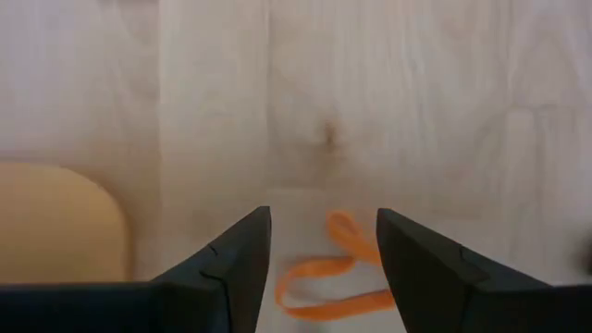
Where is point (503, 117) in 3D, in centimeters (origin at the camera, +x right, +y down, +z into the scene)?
(8.0, -2.0, 11.6)

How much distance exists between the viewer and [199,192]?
0.418ft

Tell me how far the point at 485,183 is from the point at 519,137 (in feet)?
0.072

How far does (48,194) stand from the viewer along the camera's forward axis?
12.4cm

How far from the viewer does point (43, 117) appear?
132 millimetres

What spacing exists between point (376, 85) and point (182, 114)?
0.265ft

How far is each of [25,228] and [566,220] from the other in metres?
0.221

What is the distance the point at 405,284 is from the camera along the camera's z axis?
8.3 cm

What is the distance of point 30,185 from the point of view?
0.125 m

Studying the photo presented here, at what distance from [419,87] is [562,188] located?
6.8cm

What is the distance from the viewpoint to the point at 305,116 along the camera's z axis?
12.2 centimetres

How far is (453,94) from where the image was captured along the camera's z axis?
11.7cm

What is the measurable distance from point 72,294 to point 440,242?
0.076 metres

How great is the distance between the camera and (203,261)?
0.065m

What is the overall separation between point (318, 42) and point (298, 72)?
0.015 metres

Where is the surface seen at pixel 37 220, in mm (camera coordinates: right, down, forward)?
(-111, 22, 126)

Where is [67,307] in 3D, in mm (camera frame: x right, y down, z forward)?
(-27, 16, 35)

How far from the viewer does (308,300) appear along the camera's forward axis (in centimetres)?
12.6
